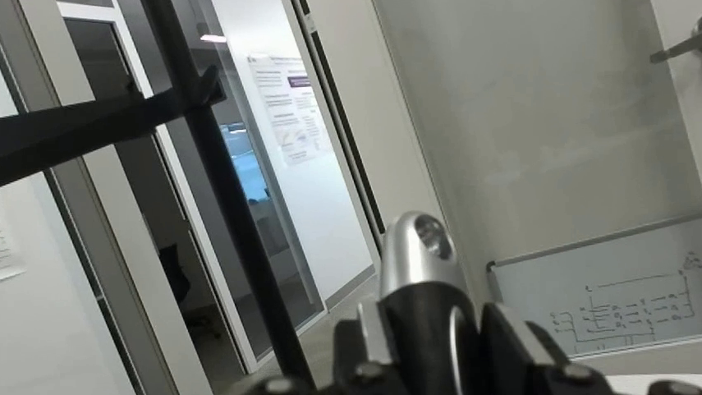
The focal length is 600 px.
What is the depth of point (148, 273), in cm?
91.8
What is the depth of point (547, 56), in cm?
150.1
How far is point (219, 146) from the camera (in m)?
0.582
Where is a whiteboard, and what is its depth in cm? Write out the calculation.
Position in the image: (627, 291)
Edge pixels: (599, 242), (624, 347)
Span in the image = √((624 - 599)² + (347 - 242)²) = 108 px
True span ≈ 31.2 cm
Depth = focal length × true span / span in the image = 600 × 31.2 / 108 = 173.3 cm
